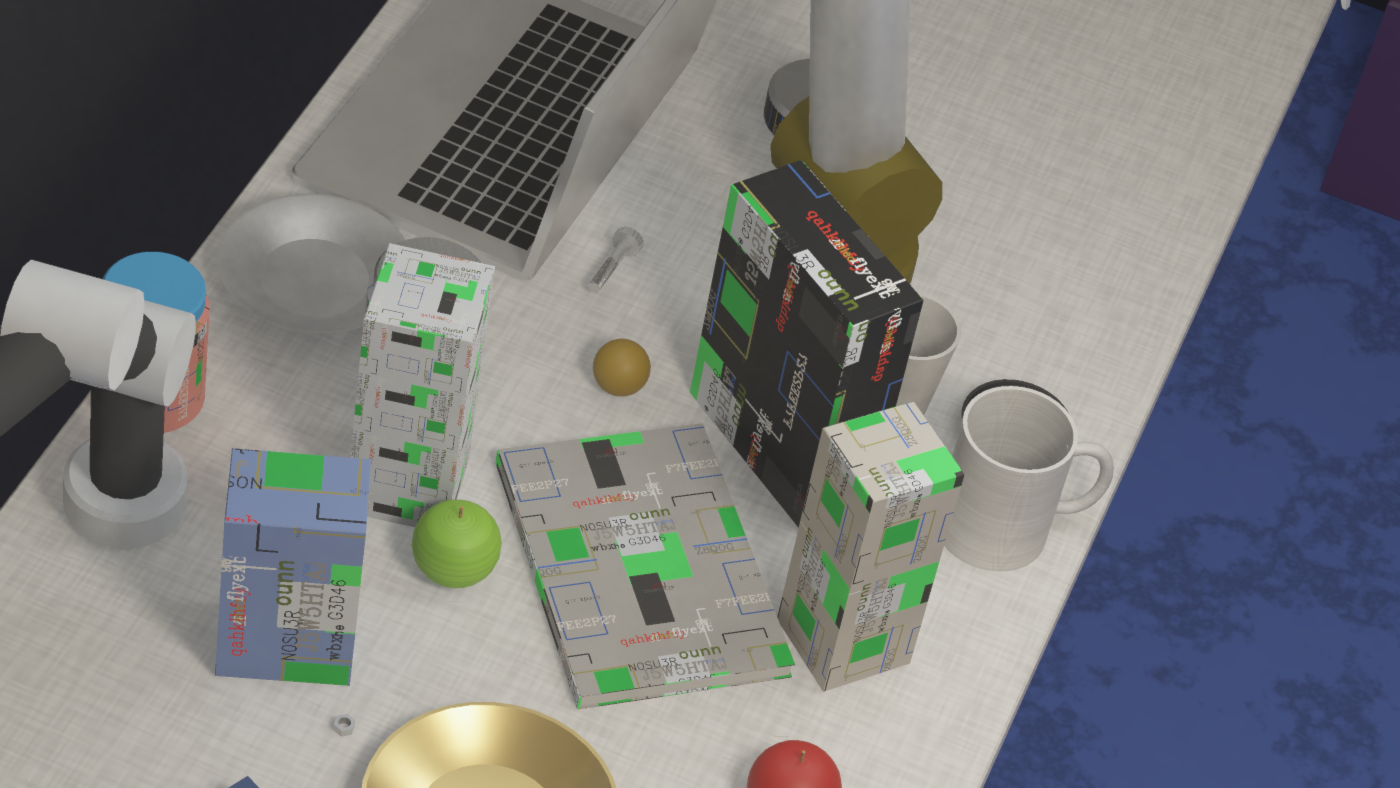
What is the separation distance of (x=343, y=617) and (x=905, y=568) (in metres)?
0.378

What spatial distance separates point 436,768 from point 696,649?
0.682ft

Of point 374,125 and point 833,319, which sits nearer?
point 833,319

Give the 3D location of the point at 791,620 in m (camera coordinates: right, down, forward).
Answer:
(0.064, 0.158, 2.496)

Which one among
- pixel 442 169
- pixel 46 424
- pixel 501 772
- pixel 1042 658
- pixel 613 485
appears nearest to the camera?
pixel 501 772

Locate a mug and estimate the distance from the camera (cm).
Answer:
(1015, 477), 250.3 cm

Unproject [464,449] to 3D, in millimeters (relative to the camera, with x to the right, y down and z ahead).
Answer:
(-166, 39, 2518)

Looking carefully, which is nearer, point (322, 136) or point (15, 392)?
point (15, 392)

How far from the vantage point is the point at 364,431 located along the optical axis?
2.466m

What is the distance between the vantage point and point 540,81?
2.847 m

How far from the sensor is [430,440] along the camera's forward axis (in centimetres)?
246.1

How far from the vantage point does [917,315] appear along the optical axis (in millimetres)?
2456

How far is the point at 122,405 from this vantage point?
2396 millimetres

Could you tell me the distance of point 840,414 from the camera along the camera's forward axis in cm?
249.0

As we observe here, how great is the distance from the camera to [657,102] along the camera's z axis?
112.15 inches

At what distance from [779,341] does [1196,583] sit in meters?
1.452

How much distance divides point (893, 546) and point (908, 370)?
0.821 ft

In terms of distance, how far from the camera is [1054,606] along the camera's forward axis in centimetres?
256.2
